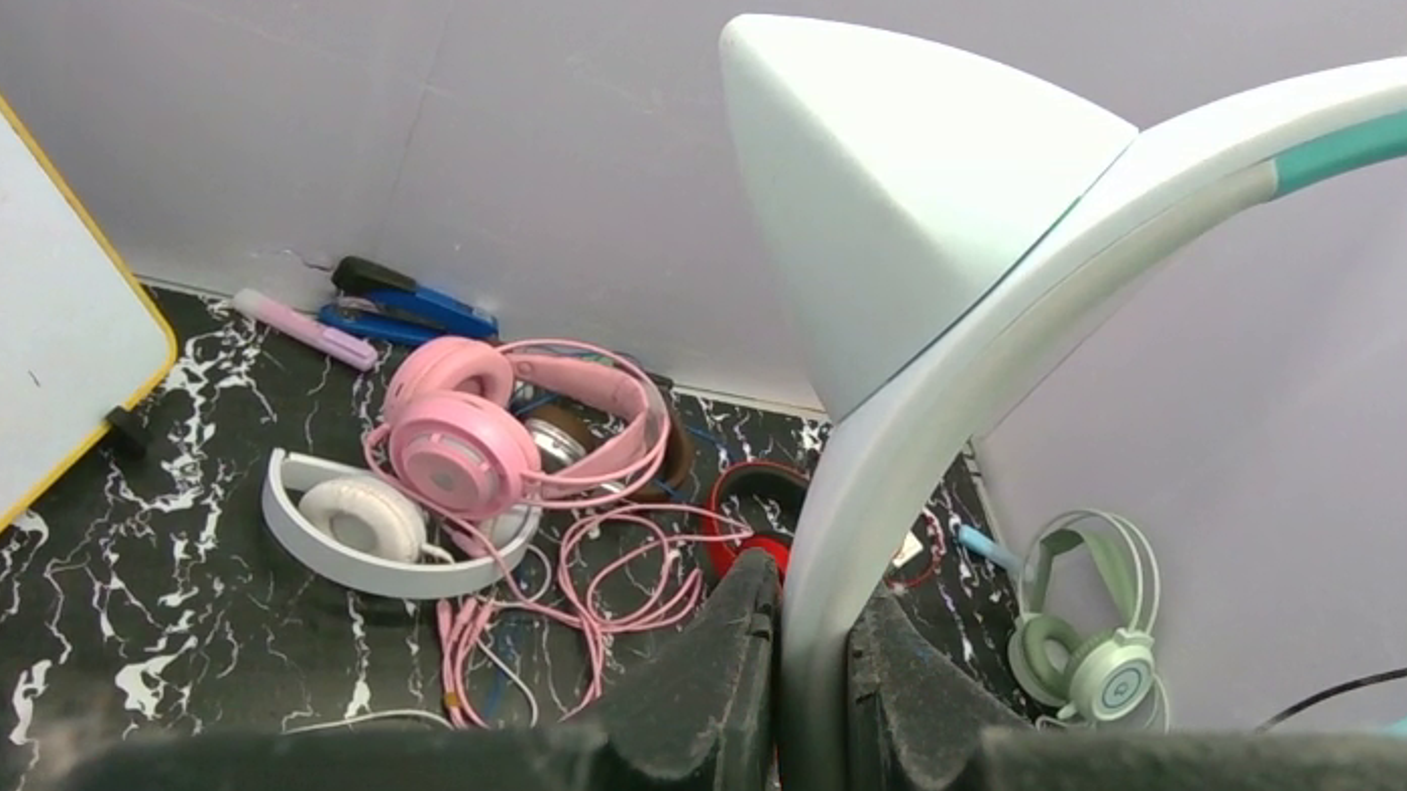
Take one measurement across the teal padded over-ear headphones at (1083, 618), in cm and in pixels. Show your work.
Real size ≈ 15.1 cm
Edges: (1020, 618), (1153, 618)
Size in pixels = 1153 - 1020 = 133 px
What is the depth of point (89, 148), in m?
0.640
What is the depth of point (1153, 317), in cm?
103.2
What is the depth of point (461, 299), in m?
0.828
